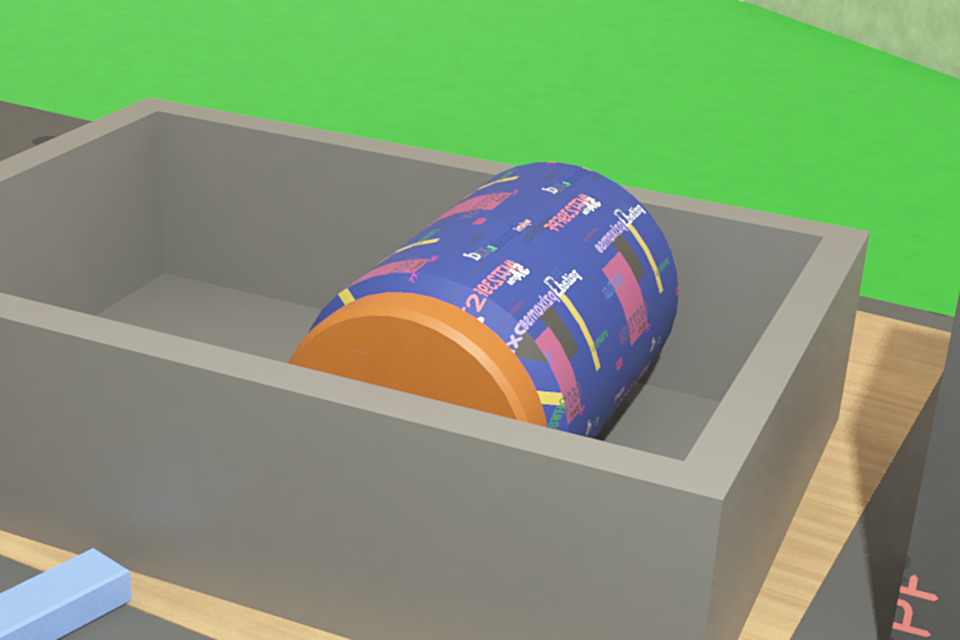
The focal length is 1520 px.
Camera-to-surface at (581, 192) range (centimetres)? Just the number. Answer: 51.3
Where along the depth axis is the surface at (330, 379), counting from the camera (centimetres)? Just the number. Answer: 41.4
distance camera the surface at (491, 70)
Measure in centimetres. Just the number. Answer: 416.5
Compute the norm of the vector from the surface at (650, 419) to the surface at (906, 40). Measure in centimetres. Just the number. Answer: 418.2
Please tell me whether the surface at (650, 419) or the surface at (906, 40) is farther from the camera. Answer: surface at (906, 40)
